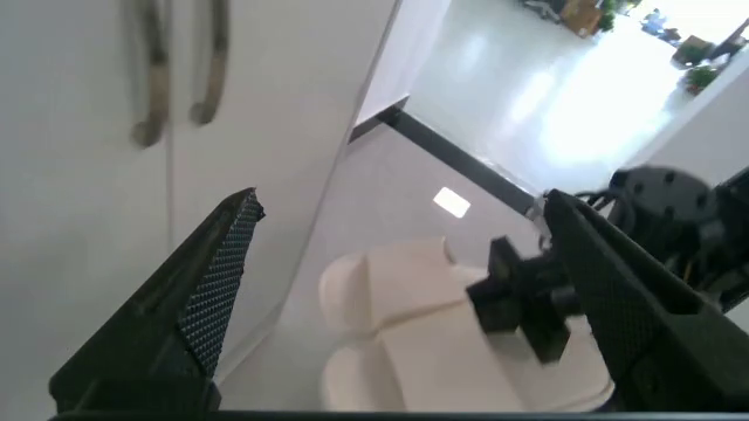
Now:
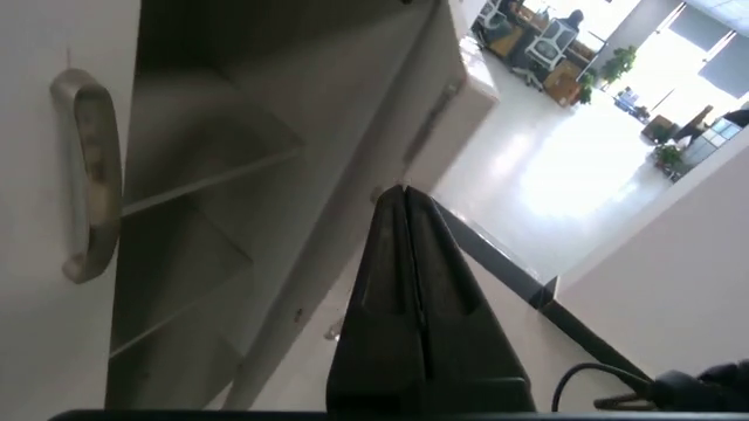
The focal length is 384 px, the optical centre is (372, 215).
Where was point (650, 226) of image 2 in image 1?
[672, 142]
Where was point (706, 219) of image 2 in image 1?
[732, 127]
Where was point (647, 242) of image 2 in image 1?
[671, 159]
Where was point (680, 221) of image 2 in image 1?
[705, 133]
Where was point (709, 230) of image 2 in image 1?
[736, 139]
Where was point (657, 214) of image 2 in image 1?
[680, 129]
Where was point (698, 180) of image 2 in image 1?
[723, 88]
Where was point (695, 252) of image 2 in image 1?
[721, 163]
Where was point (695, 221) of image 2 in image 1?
[721, 131]
